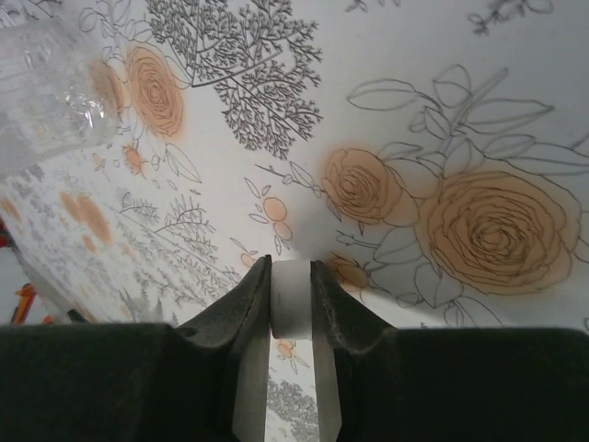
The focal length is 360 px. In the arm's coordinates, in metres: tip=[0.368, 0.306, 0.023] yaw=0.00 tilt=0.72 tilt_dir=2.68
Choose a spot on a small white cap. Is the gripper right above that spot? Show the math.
Small white cap: at (293, 304)
Where the gripper would land: (301, 258)
Error right in the image ≈ 0.014 m, ignoring height (the point only appears left of the landing spot because of the viewpoint)
Error up in the image ≈ 0.001 m
Image right, in the arm's axes = (cos(yaw), sin(yaw)) = (cos(0.00), sin(0.00)) = (1.000, 0.000)
Image up, in the arm's axes = (-sin(yaw), cos(yaw)) = (0.000, 1.000)
Move = error right × image right + error up × image up = 0.014 × (1.000, 0.000) + 0.001 × (0.000, 1.000) = (0.014, 0.001) m
New position = tip + move = (0.368, 0.306) + (0.014, 0.001) = (0.382, 0.307) m
Distance to move = √(0.014² + 0.001²) = 0.014 m
Lined up (within 0.02 m)? 0.014 < 0.02, so yes
